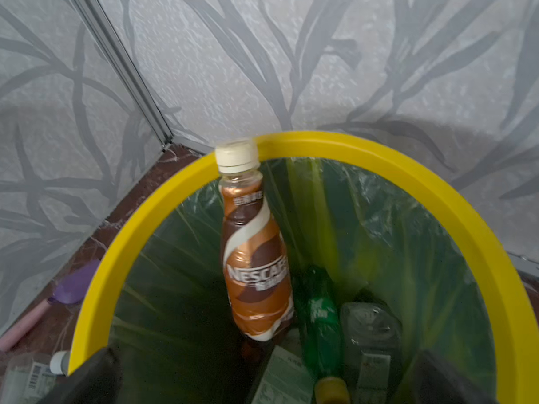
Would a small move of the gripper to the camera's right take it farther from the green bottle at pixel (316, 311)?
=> no
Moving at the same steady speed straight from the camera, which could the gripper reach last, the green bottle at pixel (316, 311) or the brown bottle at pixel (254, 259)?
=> the green bottle
